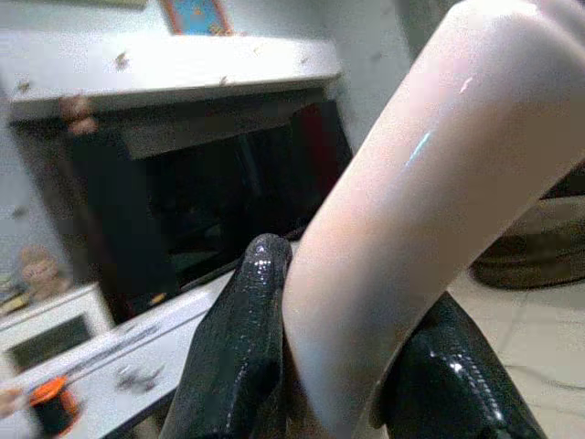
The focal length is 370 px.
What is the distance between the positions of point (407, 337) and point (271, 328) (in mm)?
22

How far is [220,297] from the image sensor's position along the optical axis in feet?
0.216

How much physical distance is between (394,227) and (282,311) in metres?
0.024

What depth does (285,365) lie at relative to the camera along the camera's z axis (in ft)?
0.208

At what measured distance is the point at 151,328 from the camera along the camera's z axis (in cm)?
99.5

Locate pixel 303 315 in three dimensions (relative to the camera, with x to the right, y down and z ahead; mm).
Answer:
(2, 17, 62)

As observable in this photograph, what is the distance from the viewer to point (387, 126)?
6.0cm

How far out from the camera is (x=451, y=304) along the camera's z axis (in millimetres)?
67

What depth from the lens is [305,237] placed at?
0.225 feet

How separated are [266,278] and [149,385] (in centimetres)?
85.8

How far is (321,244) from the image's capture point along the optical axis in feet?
0.205

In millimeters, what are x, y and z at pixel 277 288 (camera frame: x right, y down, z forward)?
(-3, 13, 67)

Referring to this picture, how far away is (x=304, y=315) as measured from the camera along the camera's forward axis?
0.062 metres

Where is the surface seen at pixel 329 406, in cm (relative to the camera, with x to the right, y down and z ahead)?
(0.6, 3.2, 6.2)

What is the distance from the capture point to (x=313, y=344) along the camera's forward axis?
0.202 ft

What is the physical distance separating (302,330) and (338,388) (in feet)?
0.037
